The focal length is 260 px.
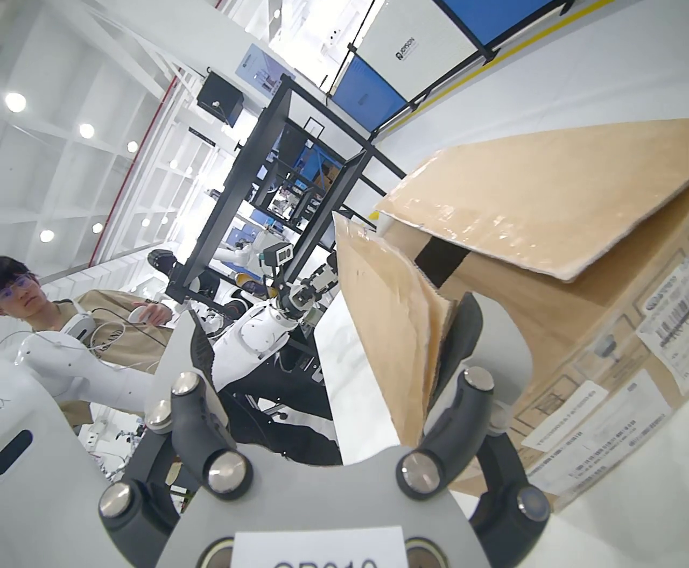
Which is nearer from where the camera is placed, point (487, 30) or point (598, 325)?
point (598, 325)

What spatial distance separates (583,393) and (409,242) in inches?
7.83

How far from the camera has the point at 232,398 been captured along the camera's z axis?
3.124ft

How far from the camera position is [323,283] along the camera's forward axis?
0.508m

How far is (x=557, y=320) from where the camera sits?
137 mm

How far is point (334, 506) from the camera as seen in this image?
5.7cm

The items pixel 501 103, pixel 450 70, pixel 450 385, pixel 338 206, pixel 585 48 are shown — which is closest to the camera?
pixel 450 385

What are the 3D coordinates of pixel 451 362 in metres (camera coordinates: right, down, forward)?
(0.041, 0.026, 0.092)

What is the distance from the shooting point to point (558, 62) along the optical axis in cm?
134.1

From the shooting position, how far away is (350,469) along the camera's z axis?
0.200ft

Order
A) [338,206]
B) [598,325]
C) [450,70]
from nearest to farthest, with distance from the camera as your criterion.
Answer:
[598,325], [338,206], [450,70]

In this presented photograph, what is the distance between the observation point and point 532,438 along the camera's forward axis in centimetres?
15.5

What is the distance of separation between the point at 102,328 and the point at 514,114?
235.9 centimetres

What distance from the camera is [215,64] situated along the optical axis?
3.064 meters

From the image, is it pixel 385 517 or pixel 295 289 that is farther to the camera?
pixel 295 289

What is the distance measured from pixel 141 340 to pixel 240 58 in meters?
3.781

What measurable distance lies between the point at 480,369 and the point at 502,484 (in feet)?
0.106

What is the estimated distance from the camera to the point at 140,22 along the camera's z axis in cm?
277.8

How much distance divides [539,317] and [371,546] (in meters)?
0.150

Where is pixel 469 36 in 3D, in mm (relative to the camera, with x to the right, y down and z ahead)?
(1176, -2228, 2051)

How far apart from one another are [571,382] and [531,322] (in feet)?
0.118

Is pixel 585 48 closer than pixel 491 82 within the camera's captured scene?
Yes

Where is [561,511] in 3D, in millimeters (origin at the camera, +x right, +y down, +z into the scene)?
(188, 182, 198)
